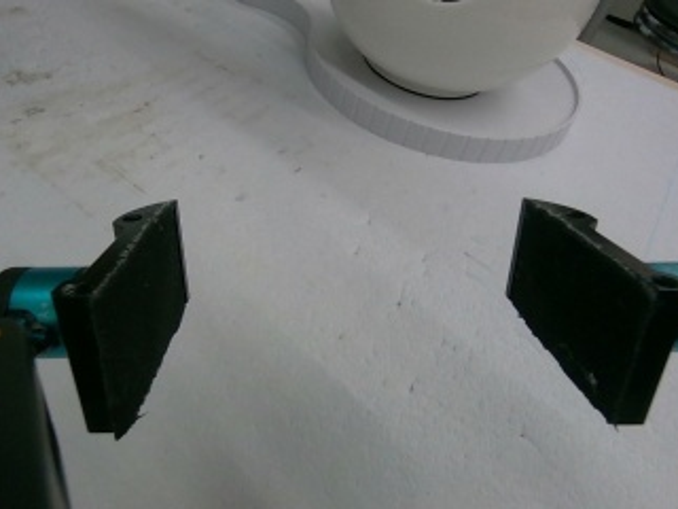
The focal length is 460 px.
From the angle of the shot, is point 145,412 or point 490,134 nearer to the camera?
point 145,412

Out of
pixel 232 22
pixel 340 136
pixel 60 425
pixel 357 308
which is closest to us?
pixel 60 425

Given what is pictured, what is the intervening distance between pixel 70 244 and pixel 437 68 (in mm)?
176

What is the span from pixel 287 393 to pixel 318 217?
79mm

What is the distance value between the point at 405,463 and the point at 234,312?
0.07 metres

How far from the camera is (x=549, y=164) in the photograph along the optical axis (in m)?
0.26

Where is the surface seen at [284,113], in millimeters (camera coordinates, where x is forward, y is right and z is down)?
(238, -28, -73)

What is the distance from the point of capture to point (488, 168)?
241mm

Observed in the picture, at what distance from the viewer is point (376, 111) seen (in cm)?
23.5

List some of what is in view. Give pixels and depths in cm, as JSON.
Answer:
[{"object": "round white foam disc", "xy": [454, 117], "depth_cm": 24.1}]

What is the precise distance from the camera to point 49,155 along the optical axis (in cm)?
18.5

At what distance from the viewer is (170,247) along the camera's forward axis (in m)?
0.10

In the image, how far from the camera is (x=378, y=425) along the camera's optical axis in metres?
0.14

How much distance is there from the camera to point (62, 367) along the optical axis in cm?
12.5

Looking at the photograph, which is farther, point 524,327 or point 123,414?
point 524,327

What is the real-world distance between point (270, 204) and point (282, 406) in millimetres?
88

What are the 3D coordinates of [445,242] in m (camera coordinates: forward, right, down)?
(0.200, 0.045, -0.005)

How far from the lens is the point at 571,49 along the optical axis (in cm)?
36.6
